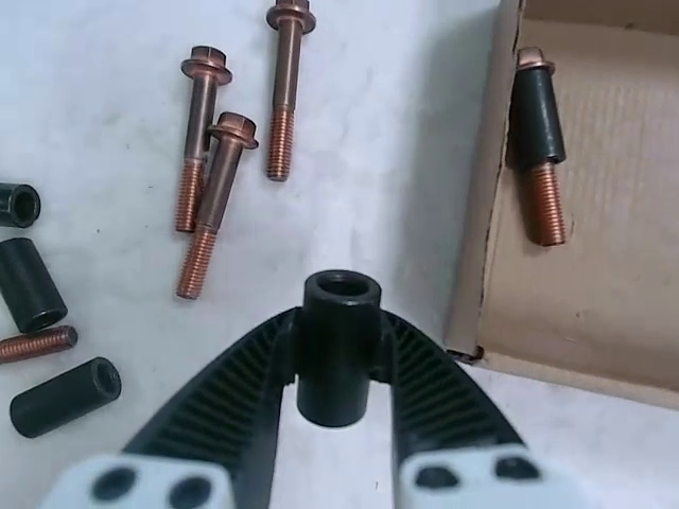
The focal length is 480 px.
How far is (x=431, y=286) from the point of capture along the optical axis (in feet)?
0.642

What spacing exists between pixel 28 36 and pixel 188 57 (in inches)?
2.94

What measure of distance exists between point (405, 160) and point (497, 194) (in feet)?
0.193

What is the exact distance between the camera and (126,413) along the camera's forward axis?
0.191 meters

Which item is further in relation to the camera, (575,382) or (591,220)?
(591,220)

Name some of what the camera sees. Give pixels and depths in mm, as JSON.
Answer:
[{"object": "brown cardboard box", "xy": [476, 256], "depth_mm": 161}, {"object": "white worktop", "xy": [392, 137], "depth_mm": 206}]

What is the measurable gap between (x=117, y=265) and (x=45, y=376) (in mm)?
52

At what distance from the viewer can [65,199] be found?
204 mm

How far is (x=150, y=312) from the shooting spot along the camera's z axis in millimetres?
197

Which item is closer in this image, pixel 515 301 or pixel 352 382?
pixel 352 382

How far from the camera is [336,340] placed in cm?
11.7

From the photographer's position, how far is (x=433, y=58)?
0.692 ft

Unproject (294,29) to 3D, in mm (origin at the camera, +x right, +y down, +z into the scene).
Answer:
(-23, -96, 204)

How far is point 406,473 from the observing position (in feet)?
0.246

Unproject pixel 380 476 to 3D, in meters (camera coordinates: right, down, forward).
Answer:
(0.012, 0.085, 0.184)

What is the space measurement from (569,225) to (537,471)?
140 mm

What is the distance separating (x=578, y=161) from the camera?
198 millimetres

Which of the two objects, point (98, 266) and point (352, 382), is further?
point (98, 266)
